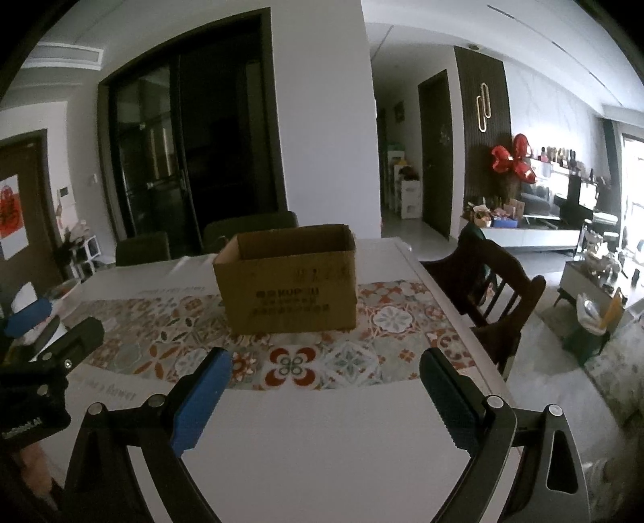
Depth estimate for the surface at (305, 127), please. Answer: Around 1284 mm.
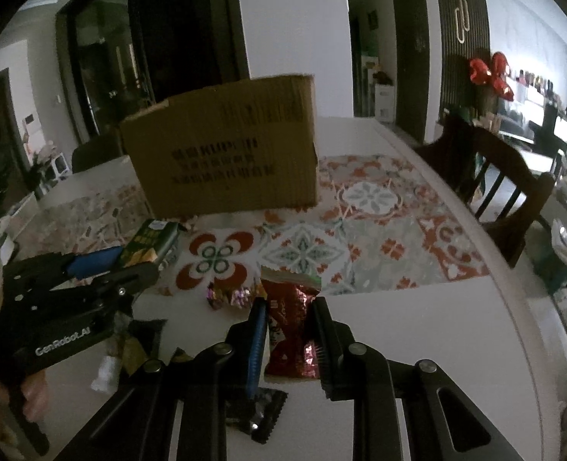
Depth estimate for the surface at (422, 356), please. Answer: Around 134 mm.
